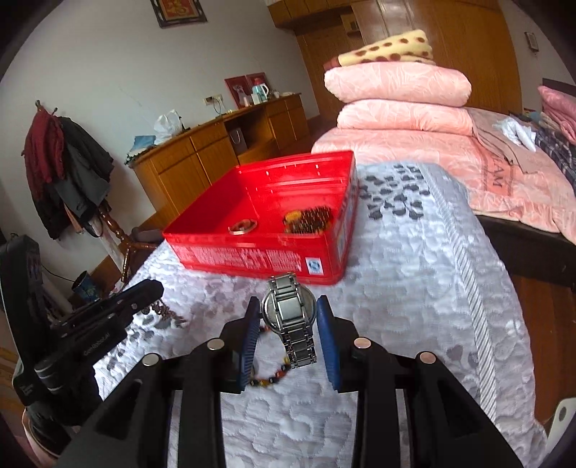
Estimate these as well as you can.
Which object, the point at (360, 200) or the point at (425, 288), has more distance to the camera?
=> It would be the point at (360, 200).
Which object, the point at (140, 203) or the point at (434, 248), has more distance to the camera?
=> It would be the point at (140, 203).
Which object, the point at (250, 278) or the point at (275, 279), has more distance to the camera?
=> It would be the point at (250, 278).
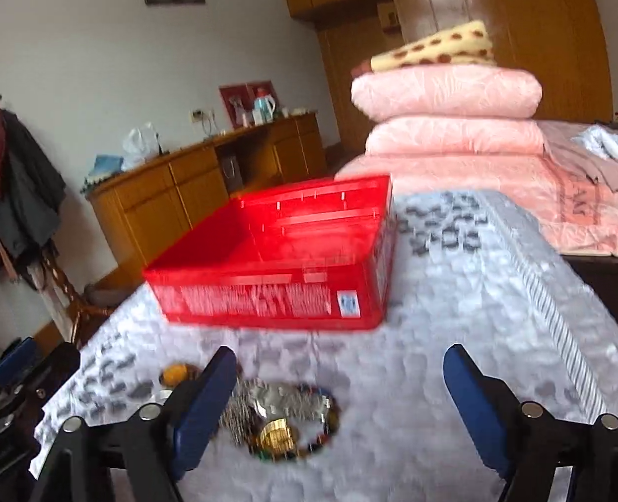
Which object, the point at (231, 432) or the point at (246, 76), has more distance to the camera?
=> It would be the point at (246, 76).
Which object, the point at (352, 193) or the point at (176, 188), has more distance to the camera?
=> It would be the point at (176, 188).
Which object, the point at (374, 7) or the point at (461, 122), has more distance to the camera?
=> It would be the point at (374, 7).
